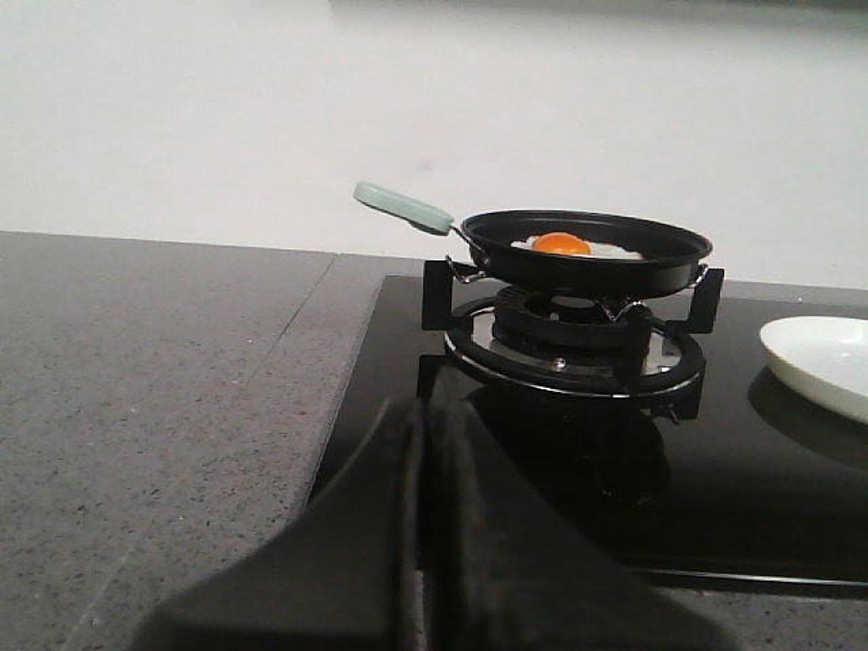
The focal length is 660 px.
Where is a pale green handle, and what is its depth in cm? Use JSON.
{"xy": [402, 205], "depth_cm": 39.6}
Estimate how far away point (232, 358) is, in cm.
43.7
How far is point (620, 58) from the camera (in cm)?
67.8
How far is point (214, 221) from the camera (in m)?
0.741
